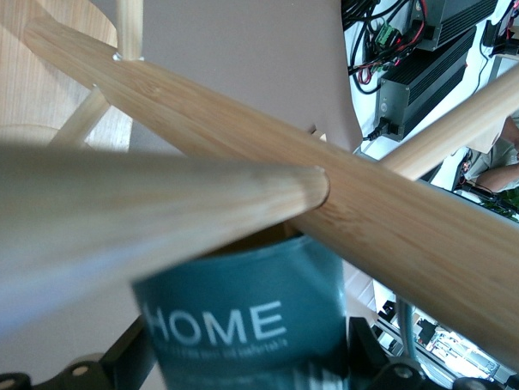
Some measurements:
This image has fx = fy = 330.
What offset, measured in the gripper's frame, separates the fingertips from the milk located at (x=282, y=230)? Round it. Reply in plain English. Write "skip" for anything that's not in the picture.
skip
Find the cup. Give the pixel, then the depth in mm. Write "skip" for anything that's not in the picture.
(x=227, y=322), 96 mm
